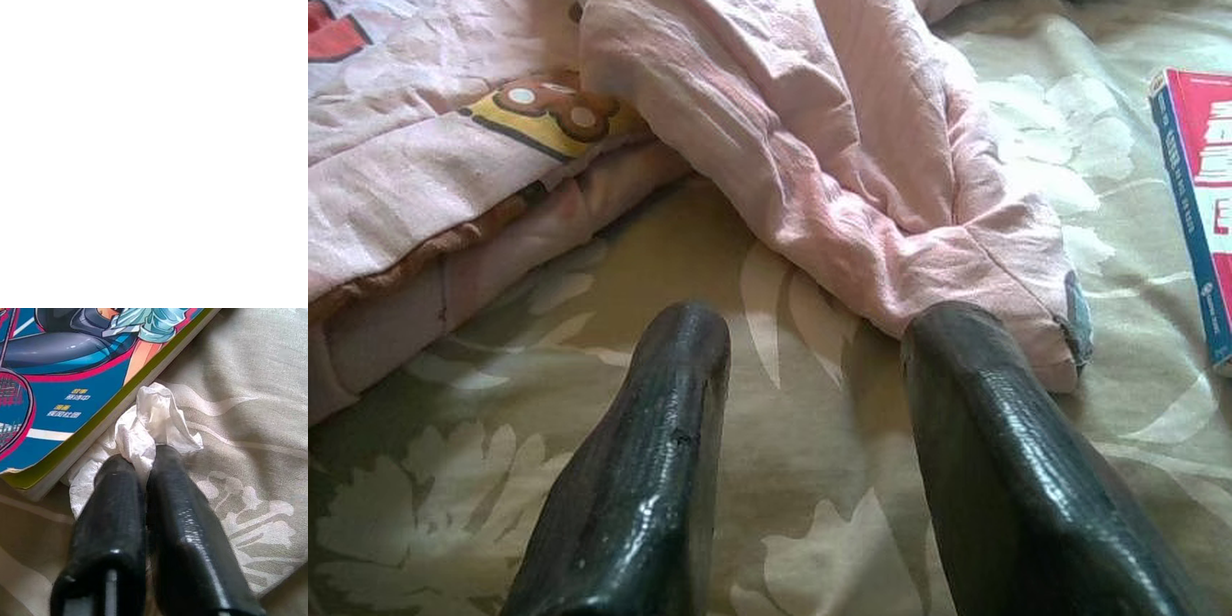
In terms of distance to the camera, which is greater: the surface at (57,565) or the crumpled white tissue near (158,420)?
the crumpled white tissue near (158,420)

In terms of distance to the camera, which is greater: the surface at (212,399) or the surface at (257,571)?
the surface at (212,399)

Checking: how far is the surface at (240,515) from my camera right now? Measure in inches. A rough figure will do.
roughly 3 in

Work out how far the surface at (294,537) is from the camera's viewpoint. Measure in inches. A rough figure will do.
roughly 3 in

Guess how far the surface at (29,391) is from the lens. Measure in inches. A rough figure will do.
roughly 4 in

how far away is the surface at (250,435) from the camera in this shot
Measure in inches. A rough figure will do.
roughly 4 in

